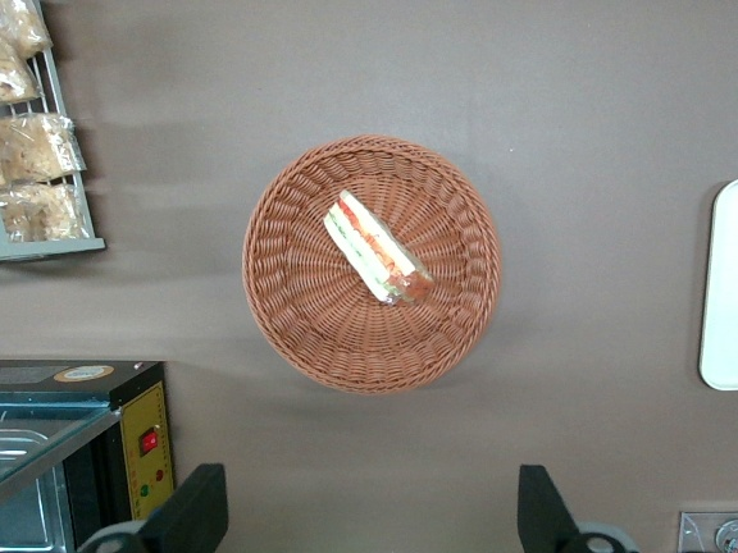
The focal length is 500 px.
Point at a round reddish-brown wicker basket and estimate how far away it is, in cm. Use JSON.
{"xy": [285, 309], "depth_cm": 60.5}
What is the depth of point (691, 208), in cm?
59.8
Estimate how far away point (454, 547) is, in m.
0.692
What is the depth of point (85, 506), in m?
0.539
